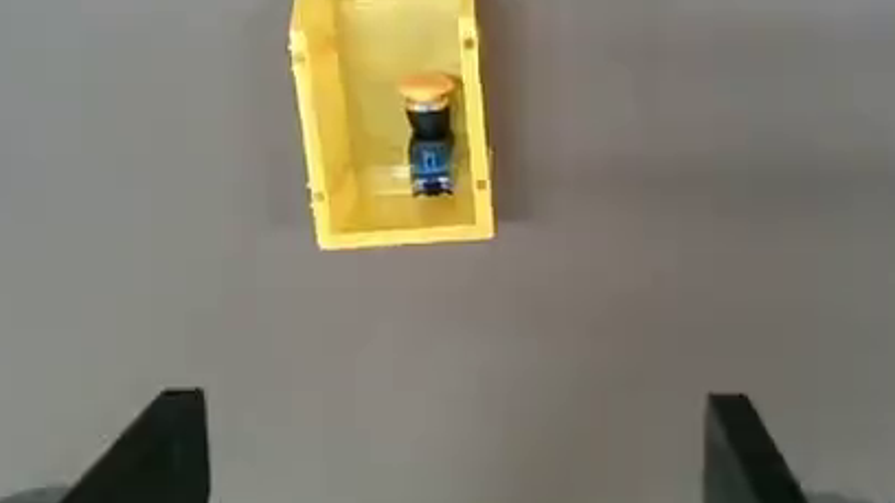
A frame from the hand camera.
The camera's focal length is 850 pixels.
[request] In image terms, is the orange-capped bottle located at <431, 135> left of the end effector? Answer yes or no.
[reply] Yes
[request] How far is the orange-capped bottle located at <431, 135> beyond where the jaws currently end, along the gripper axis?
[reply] Roughly 42 centimeters
